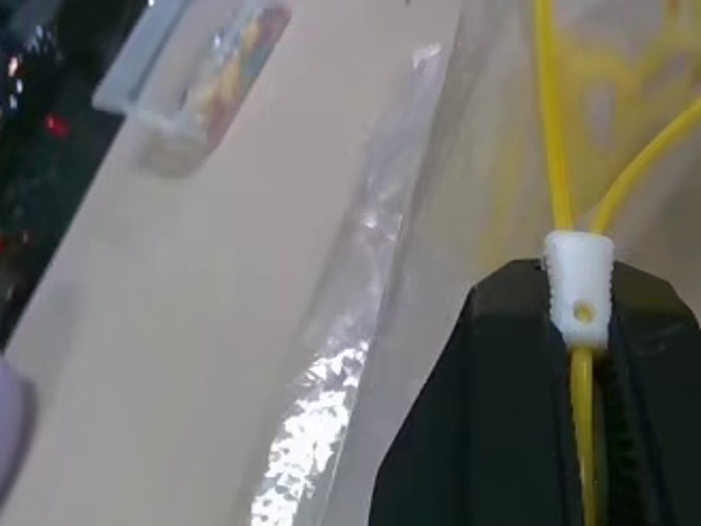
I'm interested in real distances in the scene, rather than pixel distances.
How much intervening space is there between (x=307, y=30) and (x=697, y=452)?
38.8 cm

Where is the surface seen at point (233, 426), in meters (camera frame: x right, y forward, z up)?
(-0.036, 0.282, -0.053)

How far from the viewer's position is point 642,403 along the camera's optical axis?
67 mm

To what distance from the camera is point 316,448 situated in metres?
0.23

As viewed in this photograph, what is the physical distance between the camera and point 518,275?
88 millimetres

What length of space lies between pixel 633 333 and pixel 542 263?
0.69 inches

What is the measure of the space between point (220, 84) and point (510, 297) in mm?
390

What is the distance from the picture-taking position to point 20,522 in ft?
1.35

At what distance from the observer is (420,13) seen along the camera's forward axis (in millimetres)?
318

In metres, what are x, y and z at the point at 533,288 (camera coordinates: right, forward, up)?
(0.019, 0.084, -0.003)

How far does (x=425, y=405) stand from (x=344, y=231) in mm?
210

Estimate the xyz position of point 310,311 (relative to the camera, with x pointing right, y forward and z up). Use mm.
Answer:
(-12, 276, -16)

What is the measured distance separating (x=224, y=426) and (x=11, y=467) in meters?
0.22

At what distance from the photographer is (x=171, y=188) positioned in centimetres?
48.2

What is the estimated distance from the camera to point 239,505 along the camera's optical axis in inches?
10.09

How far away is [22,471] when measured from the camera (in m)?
0.44

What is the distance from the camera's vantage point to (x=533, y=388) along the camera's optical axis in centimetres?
7.0
